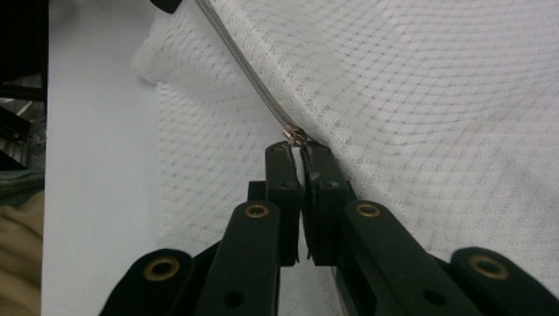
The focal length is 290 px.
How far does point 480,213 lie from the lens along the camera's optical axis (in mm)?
116

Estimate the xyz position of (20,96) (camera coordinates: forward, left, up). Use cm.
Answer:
(106.0, 96.2, 22.7)

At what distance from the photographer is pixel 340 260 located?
0.076 meters

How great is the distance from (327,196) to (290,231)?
0.014 m

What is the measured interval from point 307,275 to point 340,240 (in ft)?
0.108

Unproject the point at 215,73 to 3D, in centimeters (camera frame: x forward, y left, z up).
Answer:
(16.1, 3.6, 4.7)

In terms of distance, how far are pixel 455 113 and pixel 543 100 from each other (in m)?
0.036

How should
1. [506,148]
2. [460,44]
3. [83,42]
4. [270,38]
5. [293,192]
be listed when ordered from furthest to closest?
[83,42]
[460,44]
[506,148]
[270,38]
[293,192]

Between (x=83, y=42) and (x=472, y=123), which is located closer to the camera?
(x=472, y=123)

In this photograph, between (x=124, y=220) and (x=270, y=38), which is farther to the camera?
(x=124, y=220)

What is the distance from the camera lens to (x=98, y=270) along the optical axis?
0.144m

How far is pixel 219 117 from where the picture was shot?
0.165m

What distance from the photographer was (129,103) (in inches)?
7.65

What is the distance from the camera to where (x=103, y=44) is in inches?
9.17

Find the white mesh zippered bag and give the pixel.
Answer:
[427,99]

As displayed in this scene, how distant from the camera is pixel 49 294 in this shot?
0.145m

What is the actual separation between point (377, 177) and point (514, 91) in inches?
3.65

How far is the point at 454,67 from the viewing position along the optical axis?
14.7cm
